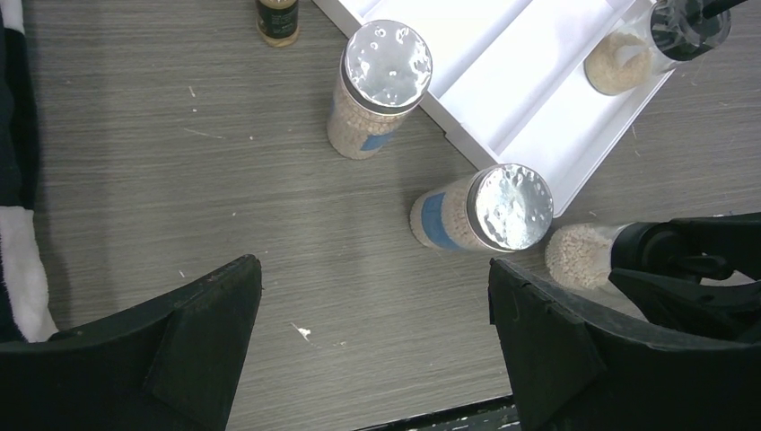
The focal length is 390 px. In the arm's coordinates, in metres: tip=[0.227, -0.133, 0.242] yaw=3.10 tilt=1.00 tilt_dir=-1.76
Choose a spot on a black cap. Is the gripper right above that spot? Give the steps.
Black cap: pixel (688, 35)
Going straight down, the gripper lands at: (324, 261)
Gap right in the picture ≈ 0.298 m
Gap up in the picture ≈ 0.196 m
Picture right, in the arm's axes = (cos(yaw), sin(yaw)) = (cos(3.10), sin(3.10)) = (-0.999, 0.042)
Picture up, in the arm's axes = (-sin(yaw), cos(yaw)) = (-0.042, -0.999)
Move = gap right · picture right + gap up · picture up = 0.298 · (-0.999, 0.042) + 0.196 · (-0.042, -0.999) = (-0.306, -0.183) m
New position = tip + move = (0.227, -0.133) + (-0.306, -0.183) = (-0.079, -0.316) m
Distance to move = √((-0.306)² + (-0.183)²) = 0.357 m
Lined up (within 0.02 m)? 0.357 ≥ 0.02, so no
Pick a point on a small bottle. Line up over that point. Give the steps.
Small bottle: pixel (281, 27)
Going straight down, the gripper lands at: (324, 261)
Gap right in the picture ≈ -0.046 m
Gap up in the picture ≈ 0.204 m
Picture right, in the arm's axes = (cos(yaw), sin(yaw)) = (cos(3.10), sin(3.10)) = (-0.999, 0.042)
Picture up, in the arm's axes = (-sin(yaw), cos(yaw)) = (-0.042, -0.999)
Move = gap right · picture right + gap up · picture up = -0.046 · (-0.999, 0.042) + 0.204 · (-0.042, -0.999) = (0.037, -0.206) m
New position = tip + move = (0.227, -0.133) + (0.037, -0.206) = (0.264, -0.339) m
Distance to move = √(0.037² + (-0.206)²) = 0.209 m
Lined up before the move (within 0.02 m)? 0.209 ≥ 0.02, so no
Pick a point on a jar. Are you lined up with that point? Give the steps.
Jar: pixel (387, 66)
Going straight down, the gripper lands at: (324, 261)
Gap right in the picture ≈ 0.023 m
Gap up in the picture ≈ 0.119 m
Picture right, in the arm's axes = (cos(yaw), sin(yaw)) = (cos(3.10), sin(3.10)) = (-0.999, 0.042)
Picture up, in the arm's axes = (-sin(yaw), cos(yaw)) = (-0.042, -0.999)
Move = gap right · picture right + gap up · picture up = 0.023 · (-0.999, 0.042) + 0.119 · (-0.042, -0.999) = (-0.028, -0.118) m
New position = tip + move = (0.227, -0.133) + (-0.028, -0.118) = (0.199, -0.251) m
Distance to move = √((-0.028)² + (-0.118)²) = 0.121 m
Lined up (within 0.02 m)? 0.121 ≥ 0.02, so no
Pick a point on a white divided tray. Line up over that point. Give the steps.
White divided tray: pixel (516, 107)
Going straight down, the gripper lands at: (324, 261)
Gap right in the picture ≈ 0.201 m
Gap up in the picture ≈ 0.166 m
Picture right, in the arm's axes = (cos(yaw), sin(yaw)) = (cos(3.10), sin(3.10)) = (-0.999, 0.042)
Picture up, in the arm's axes = (-sin(yaw), cos(yaw)) = (-0.042, -0.999)
Move = gap right · picture right + gap up · picture up = 0.201 · (-0.999, 0.042) + 0.166 · (-0.042, -0.999) = (-0.208, -0.157) m
New position = tip + move = (0.227, -0.133) + (-0.208, -0.157) = (0.019, -0.290) m
Distance to move = √((-0.208)² + (-0.157)²) = 0.261 m
Lined up before the move (within 0.02 m)? 0.261 ≥ 0.02, so no
